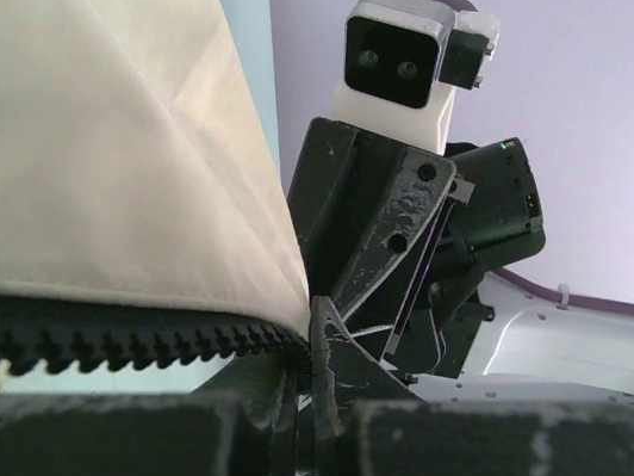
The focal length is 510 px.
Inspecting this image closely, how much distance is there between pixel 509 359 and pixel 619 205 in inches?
16.38

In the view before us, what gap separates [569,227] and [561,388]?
1.217 feet

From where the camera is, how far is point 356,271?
20.2 cm

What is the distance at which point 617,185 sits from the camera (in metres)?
0.635

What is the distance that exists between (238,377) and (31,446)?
0.056 metres

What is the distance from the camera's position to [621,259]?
0.662 metres

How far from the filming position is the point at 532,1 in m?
0.586

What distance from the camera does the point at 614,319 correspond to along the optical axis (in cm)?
33.3

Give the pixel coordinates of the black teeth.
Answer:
(67, 339)

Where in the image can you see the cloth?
[18,111]

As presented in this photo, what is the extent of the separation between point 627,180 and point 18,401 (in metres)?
0.725

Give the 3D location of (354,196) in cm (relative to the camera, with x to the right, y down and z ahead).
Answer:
(1.6, -1.8, 22.2)

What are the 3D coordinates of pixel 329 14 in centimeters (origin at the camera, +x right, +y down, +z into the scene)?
(1.4, -26.7, 61.5)

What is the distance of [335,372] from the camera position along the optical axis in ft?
0.289

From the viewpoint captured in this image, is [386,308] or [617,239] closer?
[386,308]

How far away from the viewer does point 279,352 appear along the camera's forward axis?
98mm

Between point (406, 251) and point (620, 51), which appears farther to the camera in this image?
point (620, 51)

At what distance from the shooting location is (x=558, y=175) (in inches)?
25.16
